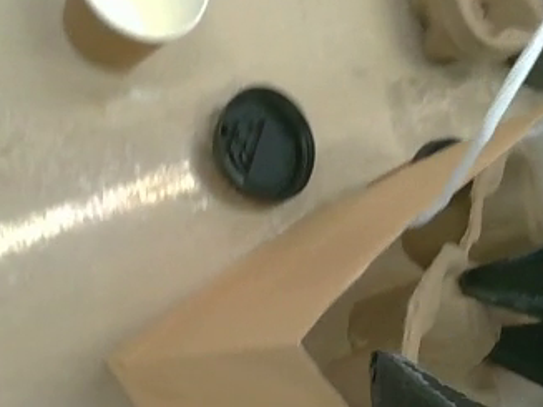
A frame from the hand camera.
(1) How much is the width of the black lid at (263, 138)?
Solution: 8.7 centimeters
